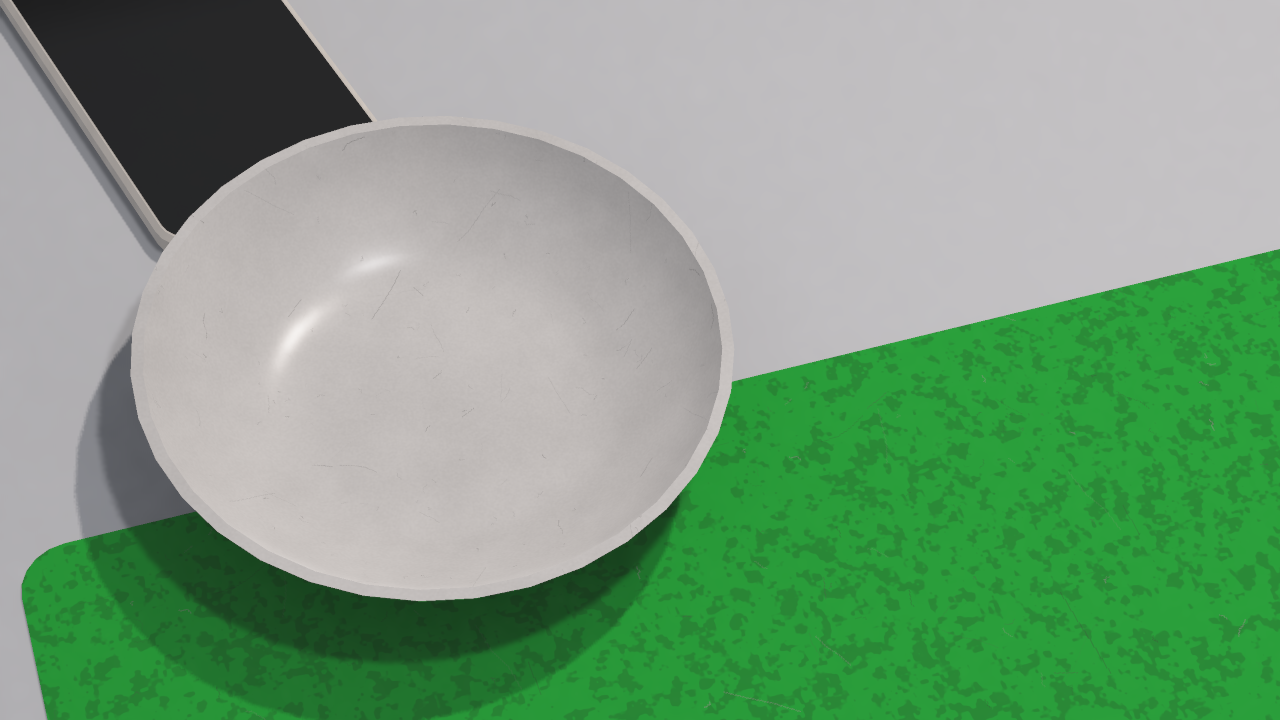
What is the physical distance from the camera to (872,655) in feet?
1.958

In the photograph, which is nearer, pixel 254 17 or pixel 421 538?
pixel 421 538

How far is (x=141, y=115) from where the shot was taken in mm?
677

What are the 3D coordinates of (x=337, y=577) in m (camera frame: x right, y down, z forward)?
(-0.070, 0.050, 0.566)

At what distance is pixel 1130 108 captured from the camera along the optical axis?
0.708 meters

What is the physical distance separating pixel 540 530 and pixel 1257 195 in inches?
9.18

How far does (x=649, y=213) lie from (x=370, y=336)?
0.079m

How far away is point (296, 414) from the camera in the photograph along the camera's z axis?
2.052ft

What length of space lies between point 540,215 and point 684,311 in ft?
0.170

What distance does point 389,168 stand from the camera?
2.135ft

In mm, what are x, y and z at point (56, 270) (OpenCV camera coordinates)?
(-155, -24, 655)

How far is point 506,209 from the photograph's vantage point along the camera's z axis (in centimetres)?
65.4

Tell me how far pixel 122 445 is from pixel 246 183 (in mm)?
74

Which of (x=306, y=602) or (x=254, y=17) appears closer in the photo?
(x=306, y=602)

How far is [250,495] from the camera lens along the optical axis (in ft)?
1.968

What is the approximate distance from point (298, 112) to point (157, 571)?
5.75 inches

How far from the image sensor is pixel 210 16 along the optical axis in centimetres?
70.0

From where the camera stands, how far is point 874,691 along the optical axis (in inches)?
23.27

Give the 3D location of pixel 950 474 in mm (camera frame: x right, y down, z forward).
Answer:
(79, 29, 629)
